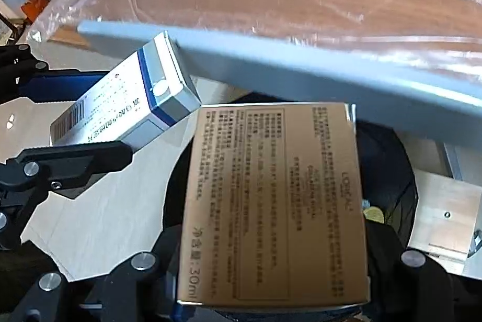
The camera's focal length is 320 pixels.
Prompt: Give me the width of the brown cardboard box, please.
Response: 44 mm

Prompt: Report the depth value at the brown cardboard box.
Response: 75 mm

